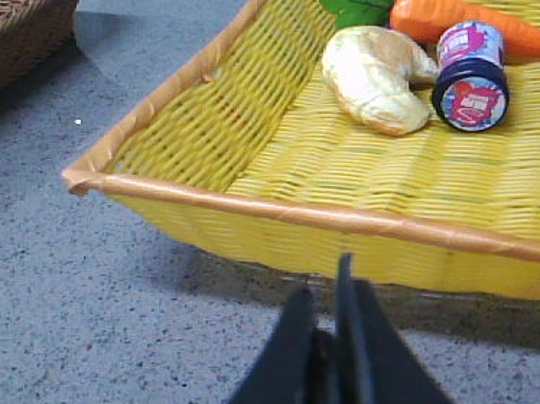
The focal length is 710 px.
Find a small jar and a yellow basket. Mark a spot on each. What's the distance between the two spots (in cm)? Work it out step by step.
Small jar: pixel (472, 90), depth ~ 45.2 cm
Yellow basket: pixel (241, 157), depth ~ 44.7 cm
Gap in the image plane ~ 15.3 cm
Depth gap = 45.2 - 44.7 = 0.5 cm
Straight-line distance = sqrt(gap in the image plane**2 + depth gap**2) = sqrt(15.3**2 + 0.5**2) = 15.3 cm
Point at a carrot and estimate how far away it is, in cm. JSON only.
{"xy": [425, 10], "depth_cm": 51.4}
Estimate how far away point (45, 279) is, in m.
0.385
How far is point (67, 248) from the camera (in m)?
0.405
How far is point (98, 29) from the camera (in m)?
0.674
